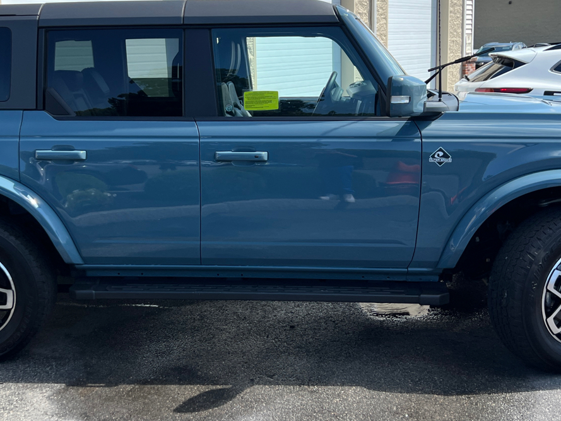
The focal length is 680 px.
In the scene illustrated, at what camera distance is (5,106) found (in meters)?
3.70

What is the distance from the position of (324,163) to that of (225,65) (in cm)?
77

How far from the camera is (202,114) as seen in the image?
3657mm

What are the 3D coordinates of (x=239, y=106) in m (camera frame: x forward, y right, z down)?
(3.71, -0.23, -0.57)

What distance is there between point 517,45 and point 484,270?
32.0 m

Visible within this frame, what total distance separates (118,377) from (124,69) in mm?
1713

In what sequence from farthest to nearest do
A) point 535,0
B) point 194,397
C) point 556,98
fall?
point 535,0
point 556,98
point 194,397

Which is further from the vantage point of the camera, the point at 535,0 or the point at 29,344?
the point at 535,0

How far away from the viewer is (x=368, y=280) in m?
3.84

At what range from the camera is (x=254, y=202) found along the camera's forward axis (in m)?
3.66

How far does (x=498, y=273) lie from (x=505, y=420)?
0.75 m

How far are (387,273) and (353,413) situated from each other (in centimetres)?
80

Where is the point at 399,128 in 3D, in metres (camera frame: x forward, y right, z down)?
(3.59, 0.62, -0.43)

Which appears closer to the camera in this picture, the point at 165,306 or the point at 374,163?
the point at 374,163

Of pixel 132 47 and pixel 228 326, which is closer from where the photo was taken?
pixel 132 47

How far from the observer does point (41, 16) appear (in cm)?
370

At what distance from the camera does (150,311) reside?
4.81 meters

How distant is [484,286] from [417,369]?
159 cm

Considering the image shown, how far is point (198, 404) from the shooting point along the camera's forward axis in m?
3.50

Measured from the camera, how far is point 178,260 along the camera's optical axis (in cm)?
381

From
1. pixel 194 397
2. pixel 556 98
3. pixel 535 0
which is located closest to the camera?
pixel 194 397

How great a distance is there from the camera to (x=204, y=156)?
3.61 meters

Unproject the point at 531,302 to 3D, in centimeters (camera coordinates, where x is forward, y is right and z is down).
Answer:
(361, 129, 47)
